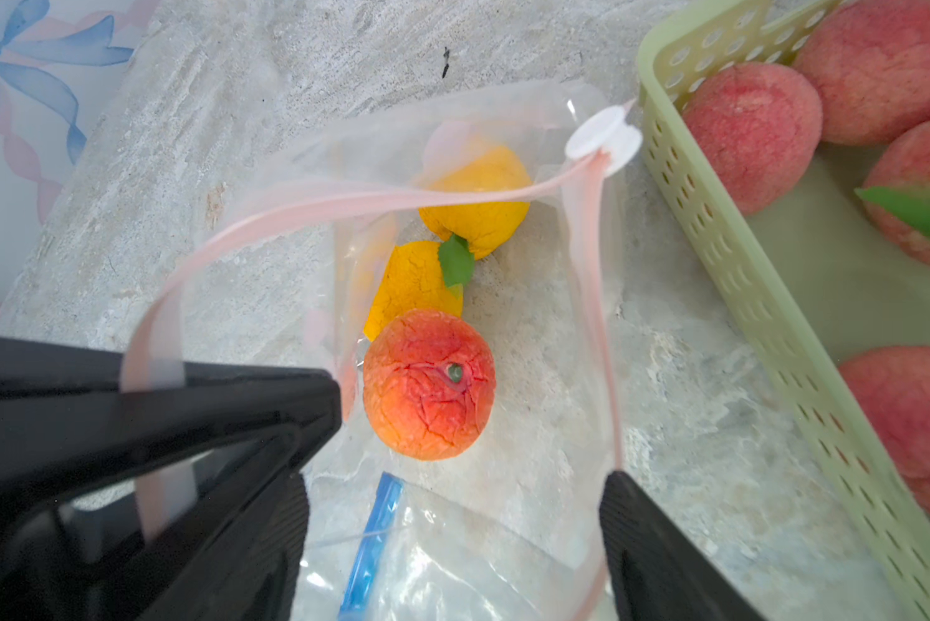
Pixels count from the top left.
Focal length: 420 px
(1) is the peach at (429, 385) over 0.04 meters wide
Solution: Yes.
